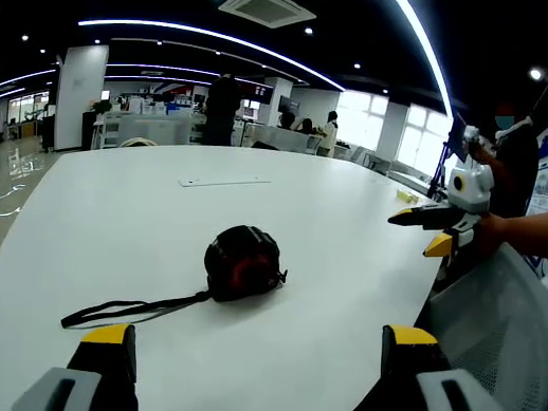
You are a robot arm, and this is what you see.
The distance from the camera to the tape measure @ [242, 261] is 22.6 cm.
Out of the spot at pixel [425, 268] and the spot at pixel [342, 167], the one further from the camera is the spot at pixel [342, 167].
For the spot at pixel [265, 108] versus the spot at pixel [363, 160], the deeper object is the spot at pixel [363, 160].
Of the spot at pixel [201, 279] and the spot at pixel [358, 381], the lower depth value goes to the spot at pixel [358, 381].
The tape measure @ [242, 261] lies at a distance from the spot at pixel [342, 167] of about 143.1 cm.
